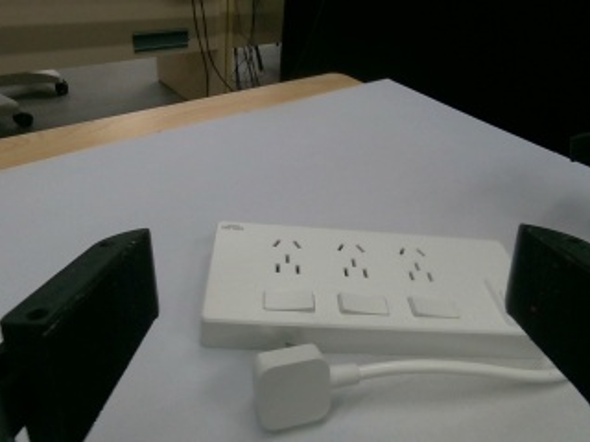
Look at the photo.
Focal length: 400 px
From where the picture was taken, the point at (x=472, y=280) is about twenty-seven centimetres away.
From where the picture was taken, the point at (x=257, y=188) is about thirty-six centimetres away.
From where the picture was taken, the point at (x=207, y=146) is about forty-one centimetres away.
